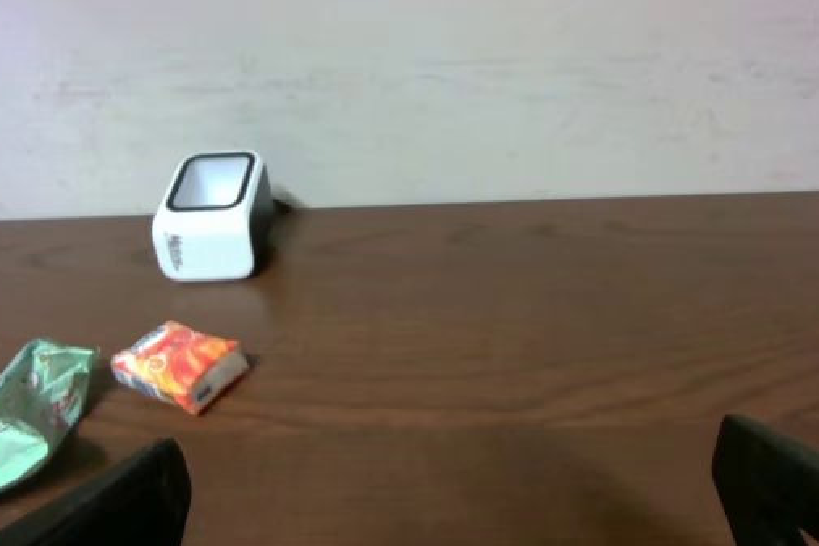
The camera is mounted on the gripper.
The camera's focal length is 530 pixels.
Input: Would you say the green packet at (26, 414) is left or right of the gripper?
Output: Left, as far as I can tell.
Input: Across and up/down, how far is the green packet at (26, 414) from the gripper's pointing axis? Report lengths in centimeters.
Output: The gripper should go 23.3 centimeters left and 11.9 centimeters down.
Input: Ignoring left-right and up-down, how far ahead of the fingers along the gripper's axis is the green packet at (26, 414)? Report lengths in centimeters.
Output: Around 16.3 centimeters to go.
